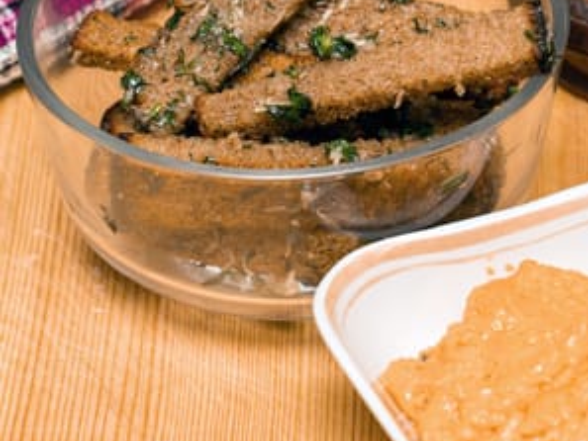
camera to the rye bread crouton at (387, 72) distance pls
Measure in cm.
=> 75.9
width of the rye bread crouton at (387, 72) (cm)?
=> 2.0
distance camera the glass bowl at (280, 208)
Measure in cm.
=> 73.2
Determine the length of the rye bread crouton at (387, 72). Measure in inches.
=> 4.3
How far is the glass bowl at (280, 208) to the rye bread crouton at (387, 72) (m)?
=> 0.057
